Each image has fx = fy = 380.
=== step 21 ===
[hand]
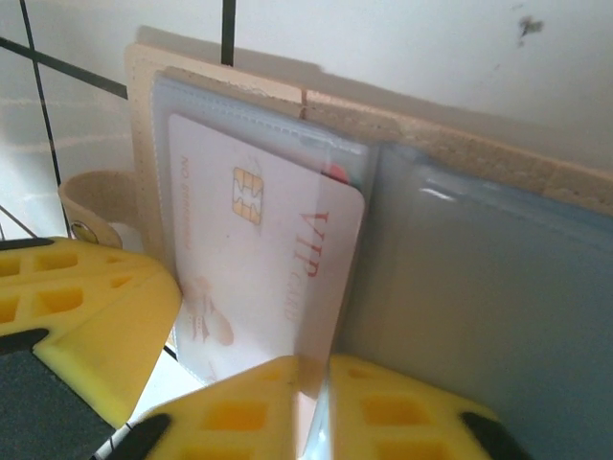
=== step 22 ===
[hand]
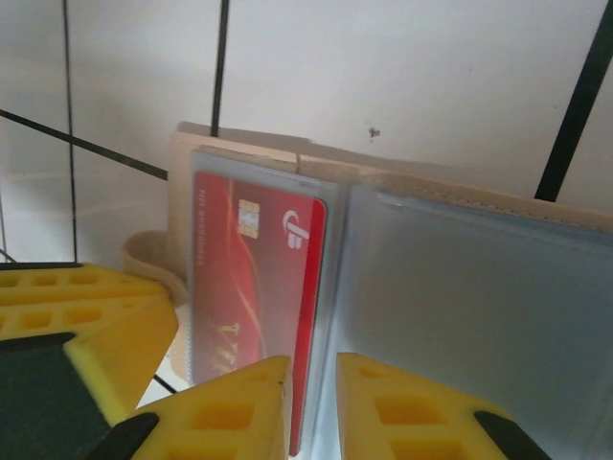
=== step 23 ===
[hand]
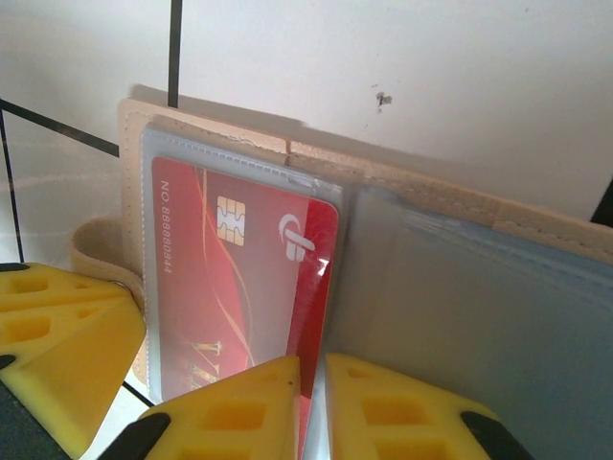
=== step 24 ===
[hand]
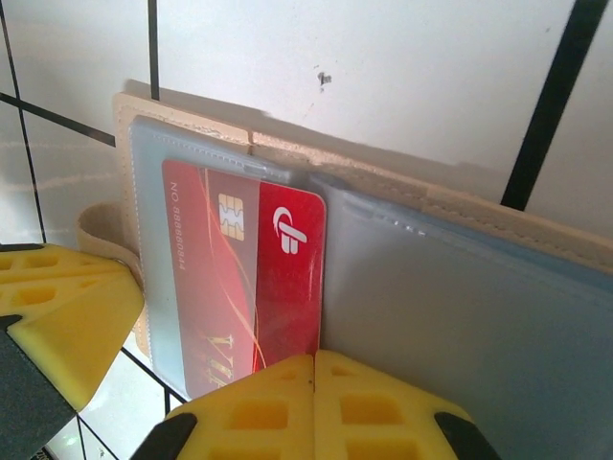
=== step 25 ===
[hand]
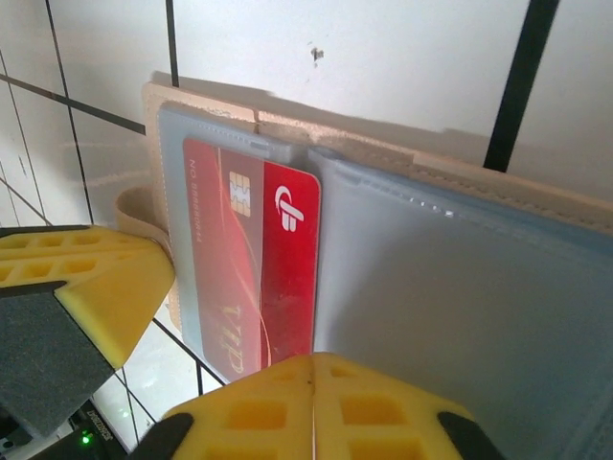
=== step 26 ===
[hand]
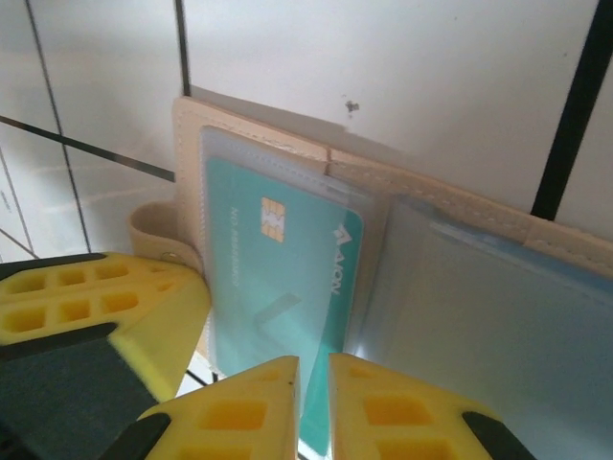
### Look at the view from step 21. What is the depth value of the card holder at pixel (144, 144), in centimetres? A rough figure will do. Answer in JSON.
{"result_cm": 11}

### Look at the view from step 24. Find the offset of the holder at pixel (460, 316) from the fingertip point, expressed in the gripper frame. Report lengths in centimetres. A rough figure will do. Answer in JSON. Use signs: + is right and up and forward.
{"right_cm": 3, "up_cm": 3, "forward_cm": -1}

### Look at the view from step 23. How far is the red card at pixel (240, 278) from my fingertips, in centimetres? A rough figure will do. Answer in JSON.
{"result_cm": 3}

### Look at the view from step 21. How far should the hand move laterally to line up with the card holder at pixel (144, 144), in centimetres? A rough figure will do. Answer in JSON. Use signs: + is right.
{"right_cm": -5}

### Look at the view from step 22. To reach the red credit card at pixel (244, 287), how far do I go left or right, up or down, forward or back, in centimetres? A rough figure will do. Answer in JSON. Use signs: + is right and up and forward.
{"right_cm": -2, "up_cm": 0, "forward_cm": 3}

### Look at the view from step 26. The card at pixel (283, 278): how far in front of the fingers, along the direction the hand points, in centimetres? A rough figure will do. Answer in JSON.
{"result_cm": 2}

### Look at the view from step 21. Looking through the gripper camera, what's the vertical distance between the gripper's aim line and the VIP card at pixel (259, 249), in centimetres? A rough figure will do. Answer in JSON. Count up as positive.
{"up_cm": 3}

